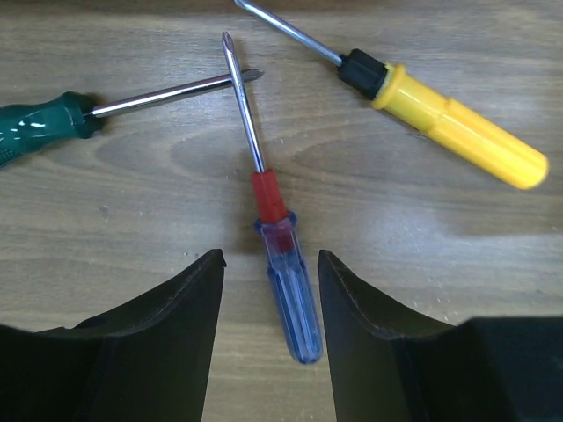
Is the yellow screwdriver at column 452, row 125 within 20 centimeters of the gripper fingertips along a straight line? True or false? true
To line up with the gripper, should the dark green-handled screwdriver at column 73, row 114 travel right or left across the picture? right
